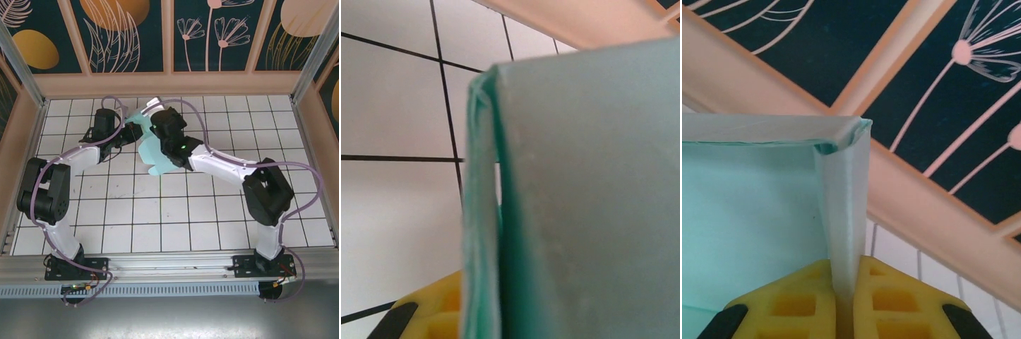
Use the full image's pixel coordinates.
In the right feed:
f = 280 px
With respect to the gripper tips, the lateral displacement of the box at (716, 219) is 64 mm left.
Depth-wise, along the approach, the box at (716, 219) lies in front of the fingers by 49 mm.
